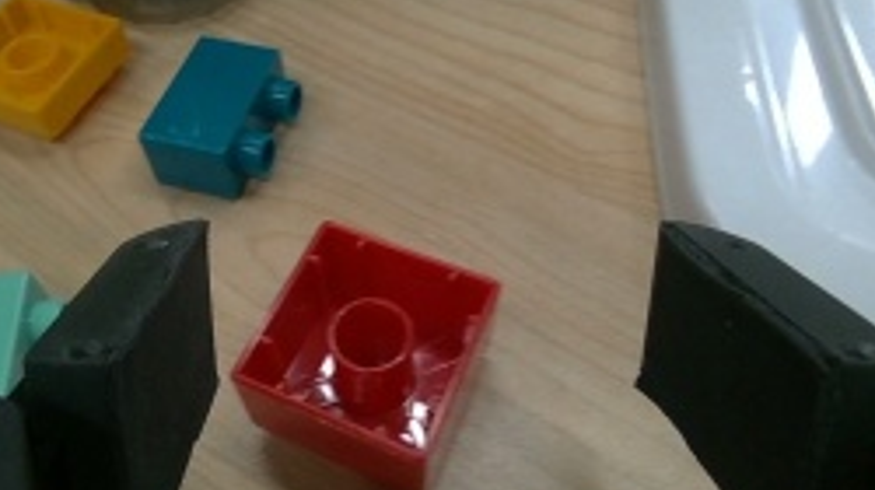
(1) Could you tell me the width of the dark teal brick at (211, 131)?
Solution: ~2.5 cm
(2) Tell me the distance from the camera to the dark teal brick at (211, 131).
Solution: ~15.2 cm
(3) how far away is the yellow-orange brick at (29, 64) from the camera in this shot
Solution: ~17.9 cm
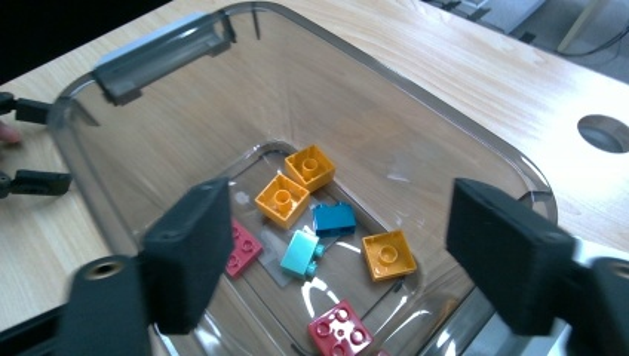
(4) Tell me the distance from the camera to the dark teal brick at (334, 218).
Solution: ~25.4 cm
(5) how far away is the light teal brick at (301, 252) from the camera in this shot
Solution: ~24.0 cm
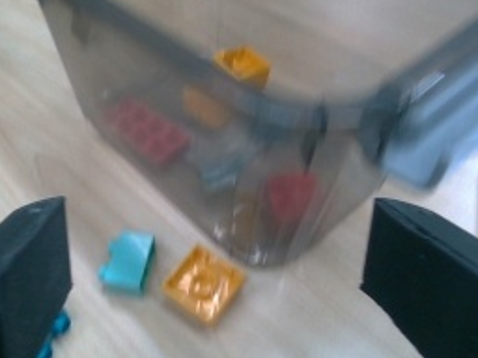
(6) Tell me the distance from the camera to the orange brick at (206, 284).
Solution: ~21.0 cm
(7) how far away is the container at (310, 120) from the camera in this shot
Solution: ~11.1 cm
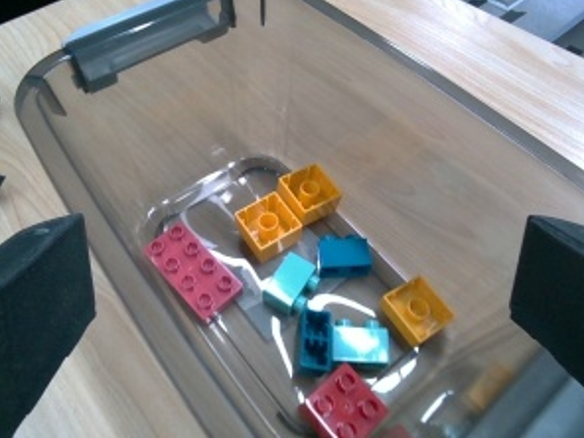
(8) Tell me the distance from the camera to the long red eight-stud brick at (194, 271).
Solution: ~26.5 cm
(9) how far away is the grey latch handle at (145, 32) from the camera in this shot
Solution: ~23.1 cm
